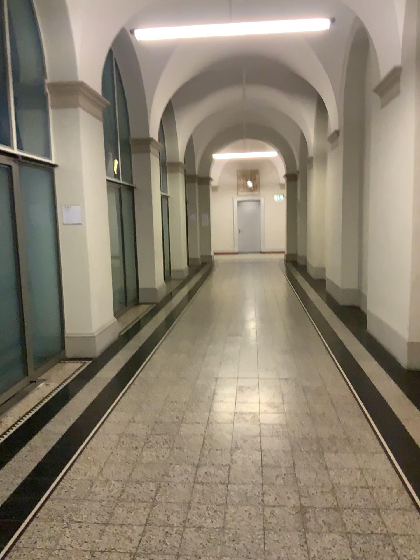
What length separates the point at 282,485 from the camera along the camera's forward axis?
105 inches

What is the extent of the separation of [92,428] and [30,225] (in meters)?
2.34

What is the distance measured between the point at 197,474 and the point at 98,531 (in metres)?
0.68

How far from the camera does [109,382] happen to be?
4.45 m

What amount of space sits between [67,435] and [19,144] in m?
2.75

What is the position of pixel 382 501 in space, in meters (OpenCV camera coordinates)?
(0.94, 1.23, 2.51)

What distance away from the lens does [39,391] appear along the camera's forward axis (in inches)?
166

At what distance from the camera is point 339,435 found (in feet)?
10.6

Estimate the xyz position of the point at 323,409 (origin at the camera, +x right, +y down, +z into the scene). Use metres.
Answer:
(0.91, 1.07, 3.69)

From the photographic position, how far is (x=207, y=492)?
8.64 ft

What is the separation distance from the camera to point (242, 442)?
10.5 ft

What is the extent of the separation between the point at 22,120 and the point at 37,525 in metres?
3.60

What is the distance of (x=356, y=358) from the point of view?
4.86 meters

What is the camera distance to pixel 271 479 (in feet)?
8.99

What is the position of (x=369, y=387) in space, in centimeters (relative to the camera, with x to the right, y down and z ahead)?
(141, 99, 408)

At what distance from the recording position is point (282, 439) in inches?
126

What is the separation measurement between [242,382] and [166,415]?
37.5 inches
